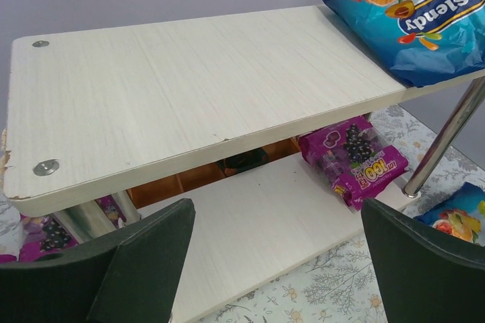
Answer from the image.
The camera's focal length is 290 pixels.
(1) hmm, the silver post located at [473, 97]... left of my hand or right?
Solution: Easy: right.
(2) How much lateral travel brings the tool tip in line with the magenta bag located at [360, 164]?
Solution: Maybe 0.136 meters right.
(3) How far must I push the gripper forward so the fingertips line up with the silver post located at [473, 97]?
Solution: Estimated 0.234 meters.
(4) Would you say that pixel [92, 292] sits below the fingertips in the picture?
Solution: Yes.
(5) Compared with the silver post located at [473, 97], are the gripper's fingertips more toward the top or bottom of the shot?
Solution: The gripper's fingertips are closer to the bottom edge than the silver post located at [473, 97].
